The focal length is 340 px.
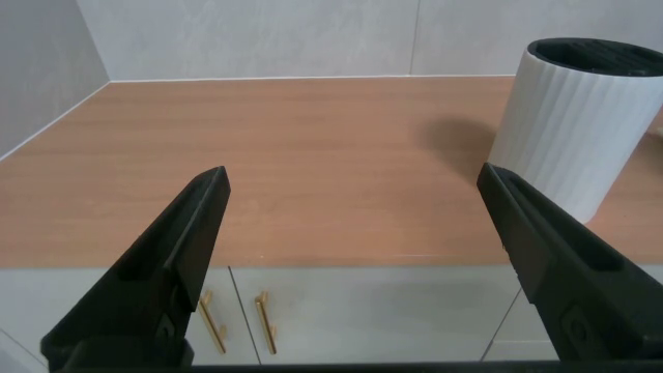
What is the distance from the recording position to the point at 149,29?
787mm

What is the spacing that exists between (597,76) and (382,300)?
1.151ft

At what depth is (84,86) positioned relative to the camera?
771mm

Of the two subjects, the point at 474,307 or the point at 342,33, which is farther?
the point at 342,33

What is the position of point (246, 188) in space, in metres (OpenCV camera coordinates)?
(-0.119, -0.005, 0.490)

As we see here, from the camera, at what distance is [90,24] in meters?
0.78

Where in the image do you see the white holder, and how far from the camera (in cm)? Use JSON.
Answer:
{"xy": [575, 114], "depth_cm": 34.2}

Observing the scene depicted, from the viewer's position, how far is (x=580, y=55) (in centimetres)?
37.1

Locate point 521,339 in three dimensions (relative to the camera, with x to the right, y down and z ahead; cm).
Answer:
(32.0, 24.4, 54.5)

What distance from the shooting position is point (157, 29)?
0.79m

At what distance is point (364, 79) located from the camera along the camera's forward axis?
33.75 inches

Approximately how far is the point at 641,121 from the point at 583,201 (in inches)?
4.20

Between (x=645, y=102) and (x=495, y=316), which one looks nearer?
(x=645, y=102)

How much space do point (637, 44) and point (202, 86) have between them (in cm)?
109.2

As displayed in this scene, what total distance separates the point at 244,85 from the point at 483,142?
567mm

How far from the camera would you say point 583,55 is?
14.49 inches

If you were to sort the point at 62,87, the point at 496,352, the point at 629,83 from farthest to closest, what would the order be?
the point at 62,87 > the point at 496,352 > the point at 629,83

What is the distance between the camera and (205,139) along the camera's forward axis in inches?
24.11
